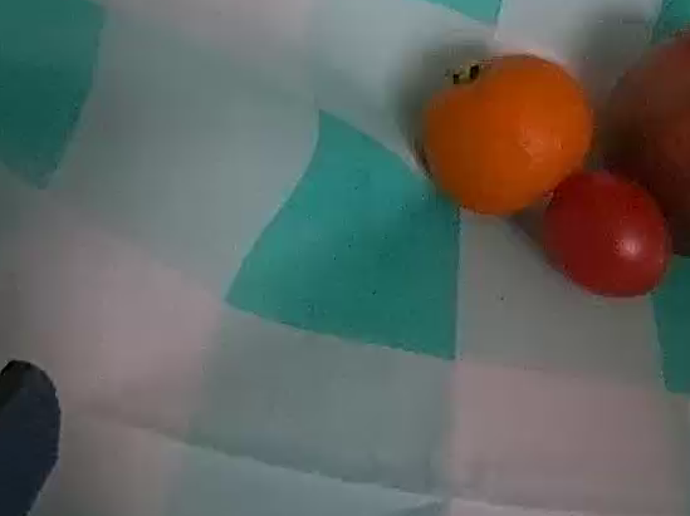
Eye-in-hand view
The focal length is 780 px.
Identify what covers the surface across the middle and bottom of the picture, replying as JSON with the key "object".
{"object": "checked cloth"}
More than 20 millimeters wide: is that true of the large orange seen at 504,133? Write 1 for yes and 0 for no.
1
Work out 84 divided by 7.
12
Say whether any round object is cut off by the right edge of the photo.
Yes, one is.
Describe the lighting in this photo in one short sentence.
The lighting is rather dim, with soft shadows around the objects.
